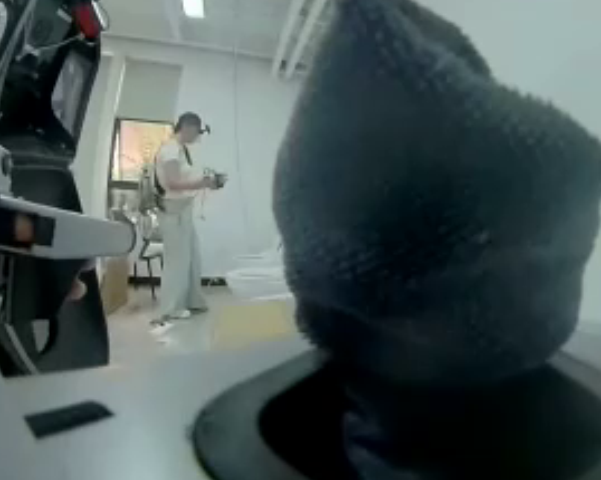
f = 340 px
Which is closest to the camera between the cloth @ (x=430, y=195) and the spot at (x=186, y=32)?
The cloth @ (x=430, y=195) is the nearer one.
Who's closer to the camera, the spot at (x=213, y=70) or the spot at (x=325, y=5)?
The spot at (x=325, y=5) is nearer.
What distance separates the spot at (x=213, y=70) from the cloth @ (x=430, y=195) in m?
Estimated: 4.33 metres.
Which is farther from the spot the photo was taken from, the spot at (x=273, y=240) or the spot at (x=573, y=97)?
The spot at (x=273, y=240) is the farther one.
